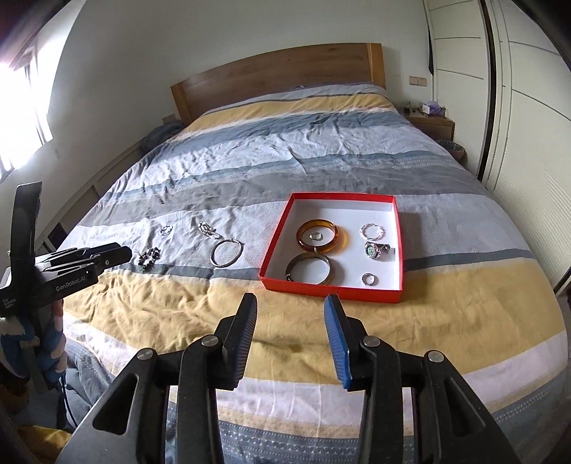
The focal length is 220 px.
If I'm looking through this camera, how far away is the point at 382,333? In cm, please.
24.4 cm.
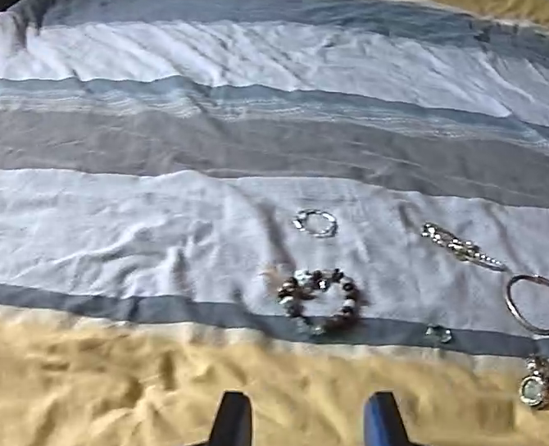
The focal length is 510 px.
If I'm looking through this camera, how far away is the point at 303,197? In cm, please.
51.1 cm.
